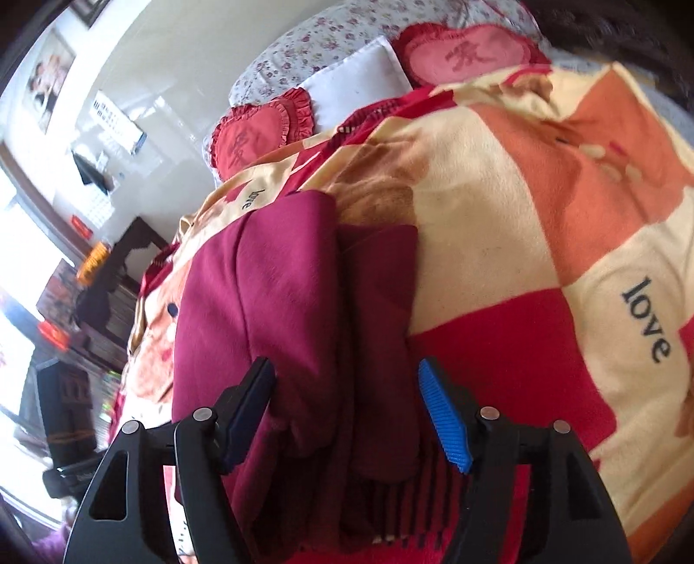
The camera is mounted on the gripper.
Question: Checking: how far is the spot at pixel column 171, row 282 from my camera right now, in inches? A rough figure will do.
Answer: 16 in

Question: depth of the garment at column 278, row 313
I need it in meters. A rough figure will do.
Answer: 0.14 m

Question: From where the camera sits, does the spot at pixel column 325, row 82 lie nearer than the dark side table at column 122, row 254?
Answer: Yep

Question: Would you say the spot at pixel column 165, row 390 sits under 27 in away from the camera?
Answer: Yep

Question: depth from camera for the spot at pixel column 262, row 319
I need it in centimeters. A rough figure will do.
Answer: 14 cm

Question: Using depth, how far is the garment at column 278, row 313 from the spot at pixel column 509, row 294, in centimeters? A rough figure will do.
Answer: 13 cm

